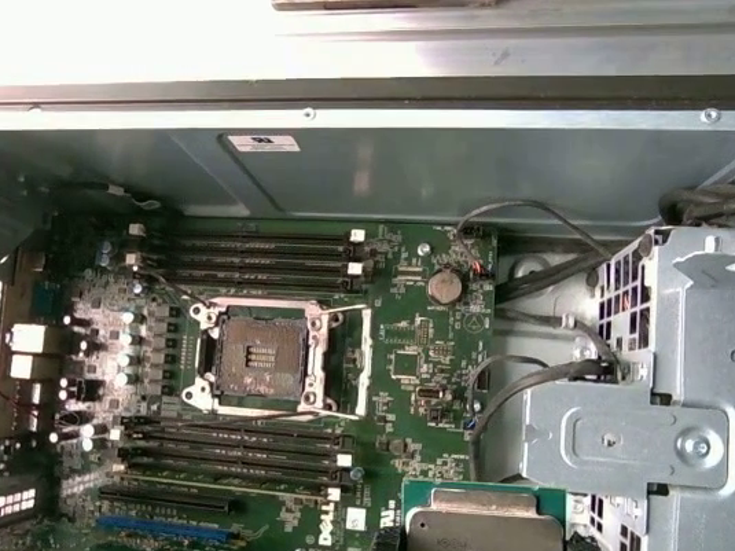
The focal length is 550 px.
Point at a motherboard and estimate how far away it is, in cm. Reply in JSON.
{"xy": [258, 375], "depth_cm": 34.0}
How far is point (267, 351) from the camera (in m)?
0.34
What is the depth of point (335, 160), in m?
0.25
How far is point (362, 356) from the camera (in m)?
0.33
